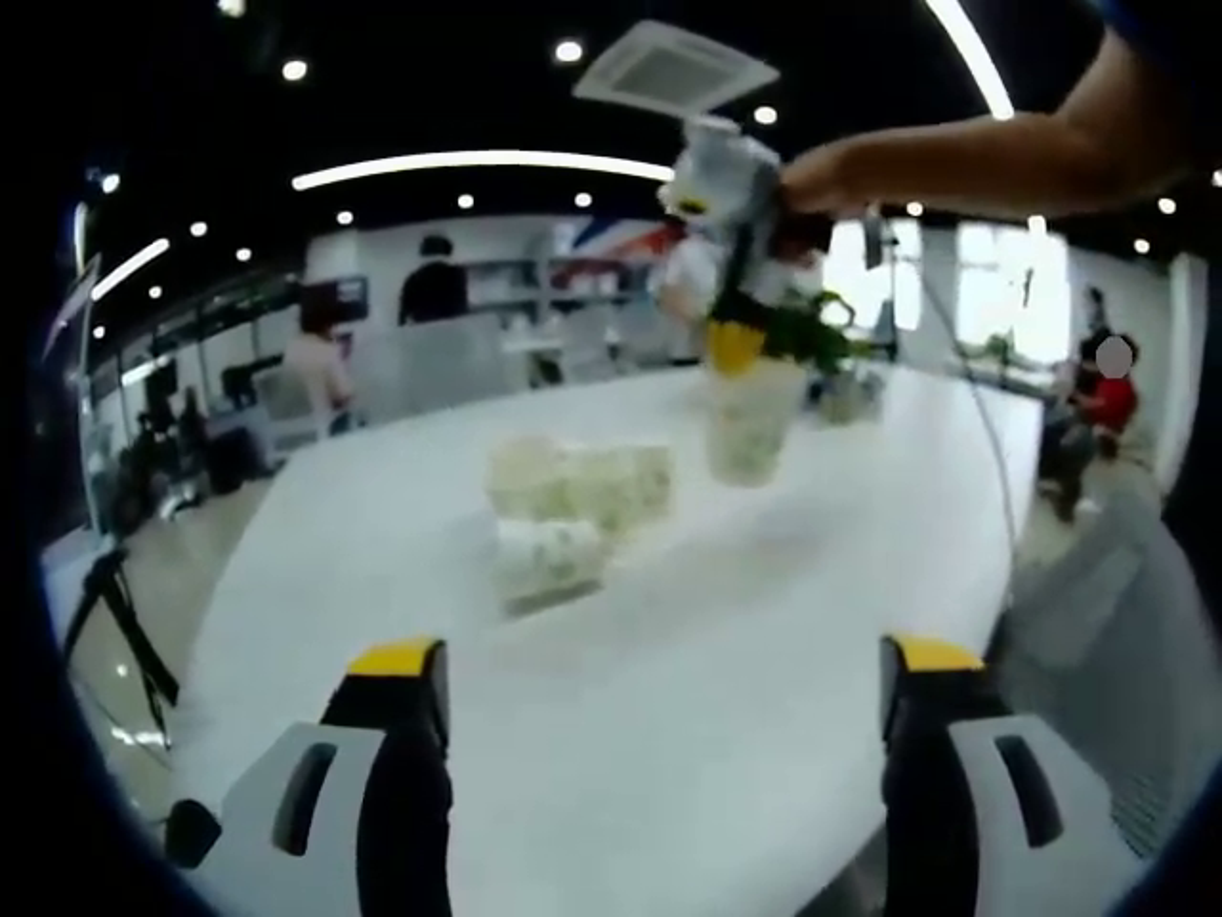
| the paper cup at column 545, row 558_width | 5.7 centimetres |
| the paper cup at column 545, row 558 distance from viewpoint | 30.1 centimetres |
